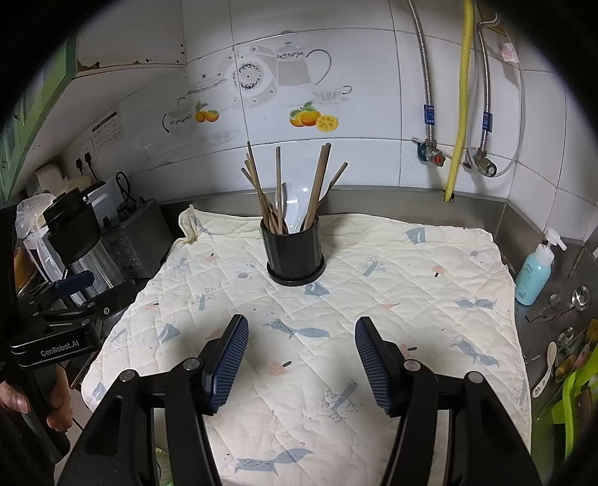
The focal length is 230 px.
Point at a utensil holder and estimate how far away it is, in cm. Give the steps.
Location: (295, 258)
Edge pixels: (267, 254), (320, 246)
Span in pixels = √((320 - 267)² + (254 - 246)²) = 54 px
Physical span ≈ 9.6 cm
Depth = focal length × physical span / span in pixels = 230 × 9.6 / 54 = 40.9 cm
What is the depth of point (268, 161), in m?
0.48
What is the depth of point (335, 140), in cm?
42.8
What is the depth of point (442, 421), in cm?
18.7
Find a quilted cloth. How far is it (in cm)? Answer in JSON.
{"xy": [302, 417], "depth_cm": 23.2}
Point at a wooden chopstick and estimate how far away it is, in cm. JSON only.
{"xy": [279, 196], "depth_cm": 40.4}
